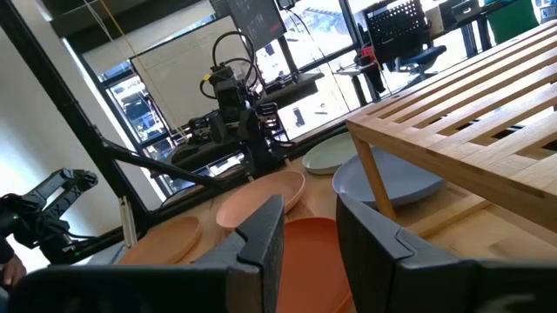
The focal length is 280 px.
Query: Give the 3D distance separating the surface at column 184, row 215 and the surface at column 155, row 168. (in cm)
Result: 14.4 centimeters.
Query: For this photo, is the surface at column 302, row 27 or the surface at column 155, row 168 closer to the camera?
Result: The surface at column 155, row 168.
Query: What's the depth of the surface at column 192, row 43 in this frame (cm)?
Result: 321.9 centimeters.
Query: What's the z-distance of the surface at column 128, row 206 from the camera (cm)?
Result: 73.2 centimeters.
